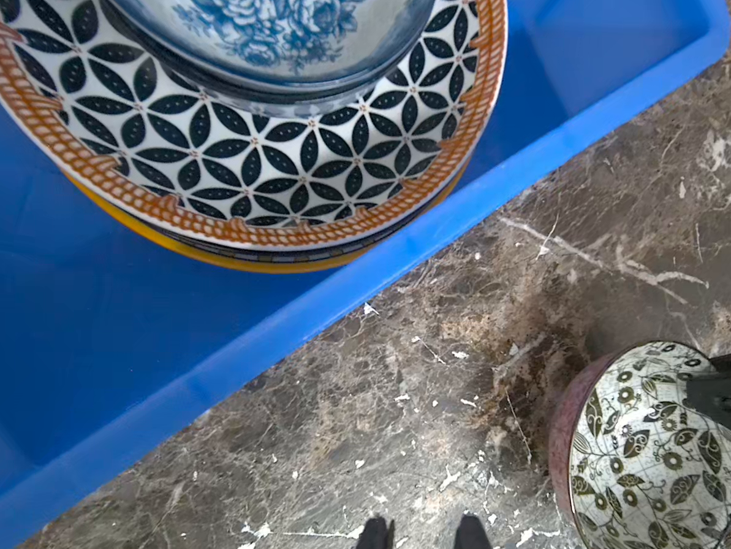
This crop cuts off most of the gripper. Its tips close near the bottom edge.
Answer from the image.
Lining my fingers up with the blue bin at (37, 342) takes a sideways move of 6.5 inches left.
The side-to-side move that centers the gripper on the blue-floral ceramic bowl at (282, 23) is 2.1 inches left.
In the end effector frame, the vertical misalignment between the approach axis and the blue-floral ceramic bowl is 4.3 inches up.
